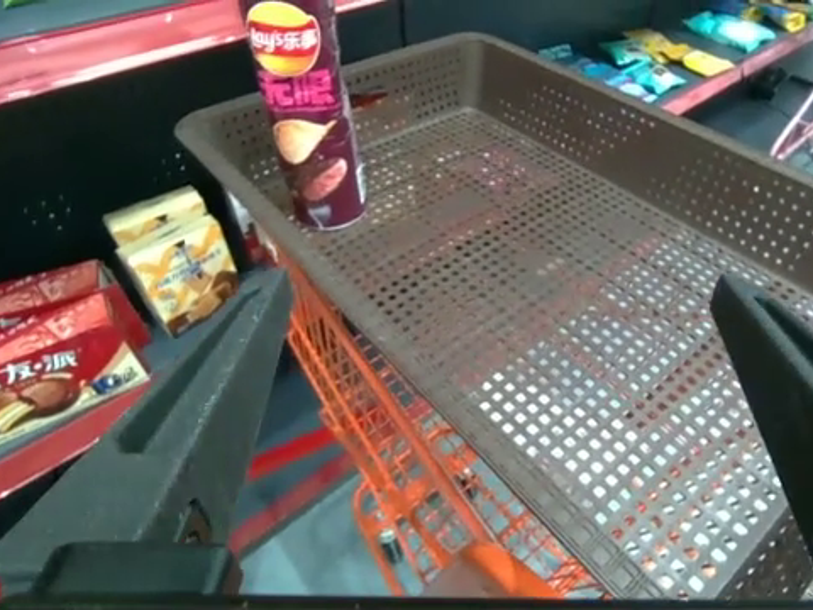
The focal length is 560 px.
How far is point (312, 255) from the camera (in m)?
0.342
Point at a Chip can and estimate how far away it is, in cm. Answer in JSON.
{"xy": [307, 117], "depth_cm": 40.1}
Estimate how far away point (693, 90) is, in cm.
120.6
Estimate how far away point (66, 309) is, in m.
0.641
